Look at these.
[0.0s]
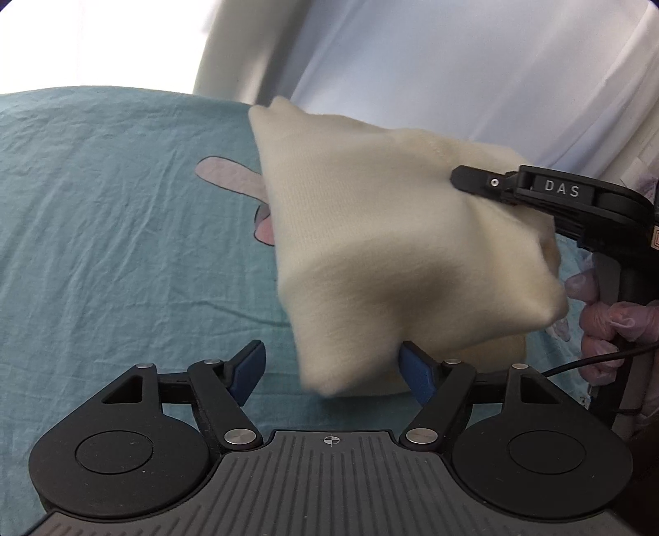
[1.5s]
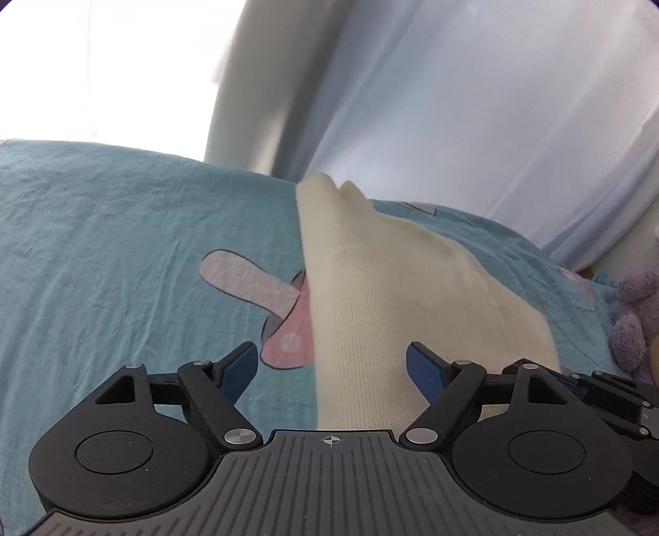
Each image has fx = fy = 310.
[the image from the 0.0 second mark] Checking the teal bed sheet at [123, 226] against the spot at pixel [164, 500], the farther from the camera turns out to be the teal bed sheet at [123, 226].
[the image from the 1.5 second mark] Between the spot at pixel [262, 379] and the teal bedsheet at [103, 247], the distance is 166 millimetres.
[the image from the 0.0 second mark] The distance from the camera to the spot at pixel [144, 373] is 83 millimetres.
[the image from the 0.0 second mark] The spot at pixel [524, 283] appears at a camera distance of 141 millimetres.
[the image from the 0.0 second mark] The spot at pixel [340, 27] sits 311 millimetres from the camera.
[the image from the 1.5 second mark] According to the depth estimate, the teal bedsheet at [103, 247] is 199 millimetres from the camera.
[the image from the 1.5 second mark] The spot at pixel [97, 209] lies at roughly 216 millimetres from the camera.
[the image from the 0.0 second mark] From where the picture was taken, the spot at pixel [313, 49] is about 336 millimetres away.
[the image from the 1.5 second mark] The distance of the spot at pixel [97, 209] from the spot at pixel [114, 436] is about 249 millimetres.
